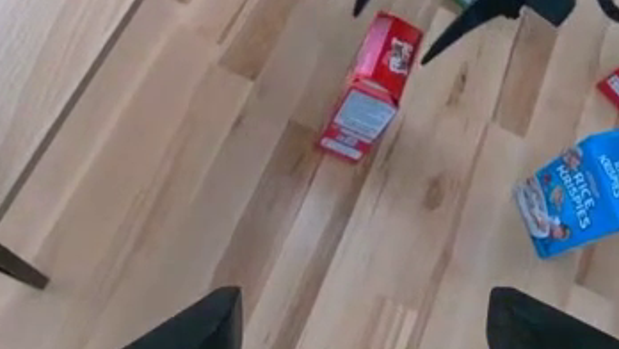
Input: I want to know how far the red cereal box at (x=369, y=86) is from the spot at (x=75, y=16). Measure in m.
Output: 0.202 meters or so.
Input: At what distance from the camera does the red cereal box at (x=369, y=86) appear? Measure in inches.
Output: It's about 16.7 inches away.
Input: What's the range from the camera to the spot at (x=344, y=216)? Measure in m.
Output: I'd estimate 0.521 meters.
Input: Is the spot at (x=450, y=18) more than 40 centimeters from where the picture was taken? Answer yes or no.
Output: Yes.
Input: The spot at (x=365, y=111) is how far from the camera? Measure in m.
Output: That's 0.448 meters.
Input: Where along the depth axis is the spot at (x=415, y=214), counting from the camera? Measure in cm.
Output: I'd estimate 53.3 centimeters.
